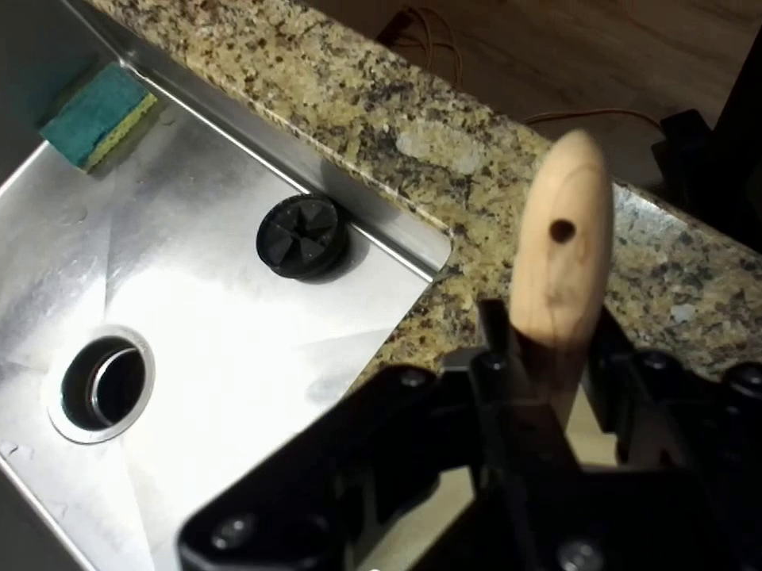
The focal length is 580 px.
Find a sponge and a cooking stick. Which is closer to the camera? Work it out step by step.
Sponge: at (100, 116), depth: about 62.3 cm
Cooking stick: at (564, 239), depth: about 13.5 cm
Depths: 13.5 < 62.3
Closer: cooking stick
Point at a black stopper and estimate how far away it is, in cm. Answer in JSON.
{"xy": [302, 236], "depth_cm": 53.5}
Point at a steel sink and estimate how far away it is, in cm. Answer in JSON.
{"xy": [207, 334], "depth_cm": 55.7}
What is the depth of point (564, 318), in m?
0.143
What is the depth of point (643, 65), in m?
1.307
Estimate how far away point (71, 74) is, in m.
0.633
